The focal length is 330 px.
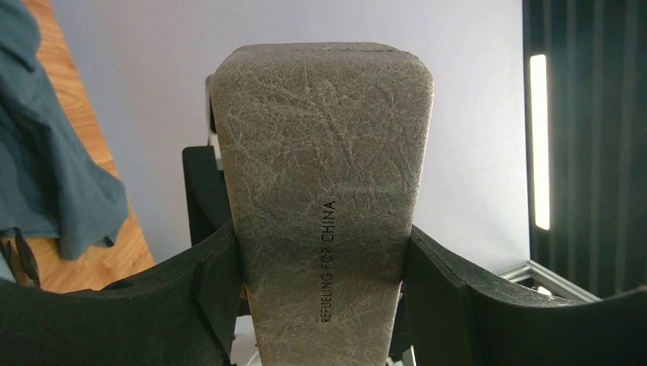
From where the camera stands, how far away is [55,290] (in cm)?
36.6

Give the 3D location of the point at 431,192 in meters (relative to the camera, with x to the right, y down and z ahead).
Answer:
(0.254, 0.015, 0.821)

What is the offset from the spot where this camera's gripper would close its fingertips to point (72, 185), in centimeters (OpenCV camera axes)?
(-29.4, -1.9, 22.5)

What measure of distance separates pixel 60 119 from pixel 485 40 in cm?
82.1

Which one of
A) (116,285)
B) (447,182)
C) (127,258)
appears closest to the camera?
(116,285)

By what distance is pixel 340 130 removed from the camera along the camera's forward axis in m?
0.092

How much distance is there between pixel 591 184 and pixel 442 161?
172.5 cm

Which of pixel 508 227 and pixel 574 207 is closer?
pixel 508 227

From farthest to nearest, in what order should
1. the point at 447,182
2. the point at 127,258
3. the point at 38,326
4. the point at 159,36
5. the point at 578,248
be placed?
the point at 578,248, the point at 447,182, the point at 159,36, the point at 127,258, the point at 38,326

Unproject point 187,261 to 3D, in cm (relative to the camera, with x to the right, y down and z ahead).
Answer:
(-4.1, 2.1, 9.4)

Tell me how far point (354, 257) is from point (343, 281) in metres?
0.012

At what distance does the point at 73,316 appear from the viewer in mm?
45

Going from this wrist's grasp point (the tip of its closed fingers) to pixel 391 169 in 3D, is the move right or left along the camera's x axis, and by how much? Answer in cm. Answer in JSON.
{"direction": "right", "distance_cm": 1.9}

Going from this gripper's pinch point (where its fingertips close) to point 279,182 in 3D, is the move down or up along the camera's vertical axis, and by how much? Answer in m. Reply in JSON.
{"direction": "up", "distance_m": 0.020}

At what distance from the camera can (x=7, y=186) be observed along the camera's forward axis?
0.334m

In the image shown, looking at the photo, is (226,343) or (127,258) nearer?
(226,343)

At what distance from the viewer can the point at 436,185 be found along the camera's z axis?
2.688ft

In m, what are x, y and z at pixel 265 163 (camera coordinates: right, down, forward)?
(-0.018, -0.007, 0.096)

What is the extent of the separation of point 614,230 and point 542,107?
83.9 centimetres

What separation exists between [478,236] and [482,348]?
2.979 feet

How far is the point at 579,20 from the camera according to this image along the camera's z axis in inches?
69.11

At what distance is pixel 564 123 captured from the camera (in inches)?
78.53

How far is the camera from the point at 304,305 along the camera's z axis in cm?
12.4

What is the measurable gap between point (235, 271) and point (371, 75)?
0.075 meters

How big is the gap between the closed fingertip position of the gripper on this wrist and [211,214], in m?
0.082

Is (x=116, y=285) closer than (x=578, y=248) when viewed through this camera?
Yes

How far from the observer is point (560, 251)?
7.444 ft
